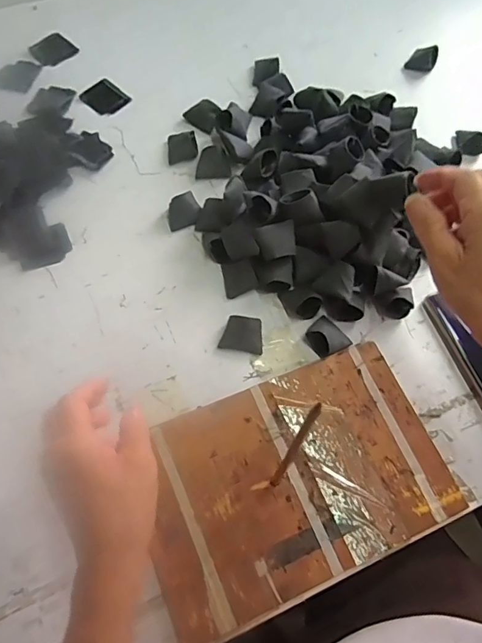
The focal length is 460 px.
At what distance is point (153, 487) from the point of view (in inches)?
11.45

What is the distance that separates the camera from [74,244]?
52.3 centimetres

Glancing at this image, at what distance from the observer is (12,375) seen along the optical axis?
0.455 meters

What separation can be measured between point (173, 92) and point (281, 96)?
0.147 metres

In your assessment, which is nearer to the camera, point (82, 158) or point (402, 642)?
point (402, 642)

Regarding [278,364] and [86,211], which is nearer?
[278,364]

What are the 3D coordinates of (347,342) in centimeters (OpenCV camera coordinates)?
(11.1, 2.2, 47.7)

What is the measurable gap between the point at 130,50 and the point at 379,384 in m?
0.577

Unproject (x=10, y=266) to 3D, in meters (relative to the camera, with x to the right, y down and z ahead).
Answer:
(-0.253, -0.060, 0.509)

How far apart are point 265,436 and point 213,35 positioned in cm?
59.4

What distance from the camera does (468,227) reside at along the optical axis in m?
0.299

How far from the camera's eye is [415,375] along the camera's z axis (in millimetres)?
474

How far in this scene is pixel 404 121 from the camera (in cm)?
61.7

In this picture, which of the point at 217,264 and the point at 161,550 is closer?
the point at 161,550

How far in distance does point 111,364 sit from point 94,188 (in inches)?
8.98

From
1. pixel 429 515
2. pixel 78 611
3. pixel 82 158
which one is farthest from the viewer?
pixel 82 158

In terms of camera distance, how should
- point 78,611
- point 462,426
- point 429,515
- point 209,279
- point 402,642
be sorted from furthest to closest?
point 209,279, point 462,426, point 429,515, point 402,642, point 78,611

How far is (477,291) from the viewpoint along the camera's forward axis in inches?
11.57

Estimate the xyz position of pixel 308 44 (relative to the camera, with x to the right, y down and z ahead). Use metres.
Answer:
(0.100, -0.412, 0.702)

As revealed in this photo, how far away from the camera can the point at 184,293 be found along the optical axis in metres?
0.504

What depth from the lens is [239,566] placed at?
37.9 centimetres

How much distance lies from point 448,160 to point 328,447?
0.399 metres

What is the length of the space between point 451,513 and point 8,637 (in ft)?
1.265
